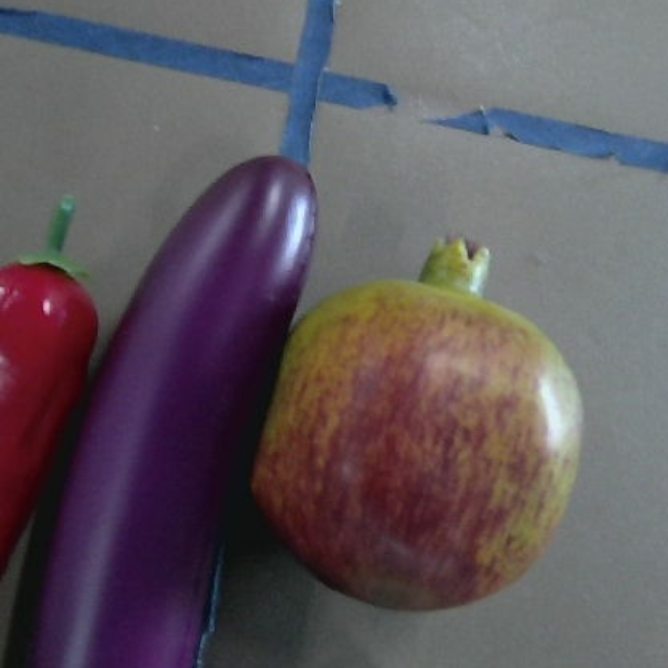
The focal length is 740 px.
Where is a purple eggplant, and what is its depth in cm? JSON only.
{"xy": [189, 362], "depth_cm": 17.6}
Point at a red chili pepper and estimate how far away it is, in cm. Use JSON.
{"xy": [26, 335], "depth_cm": 18.2}
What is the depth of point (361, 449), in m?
0.148
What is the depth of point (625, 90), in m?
0.240
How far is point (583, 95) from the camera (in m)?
0.239
